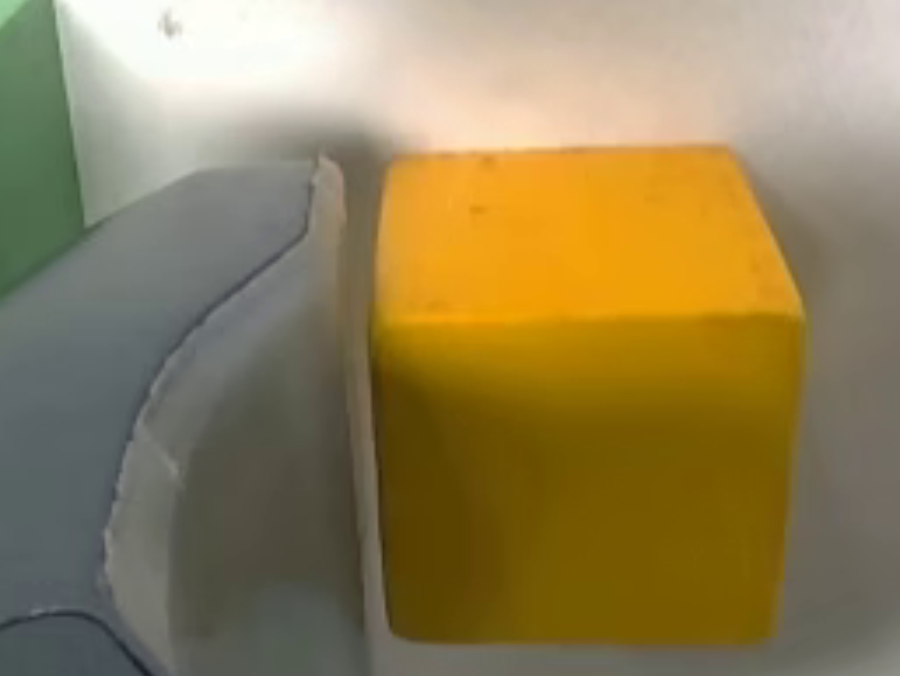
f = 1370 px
What does the small matte yellow cube seen at (583, 387) measure across? Round it. Answer: 4 centimetres
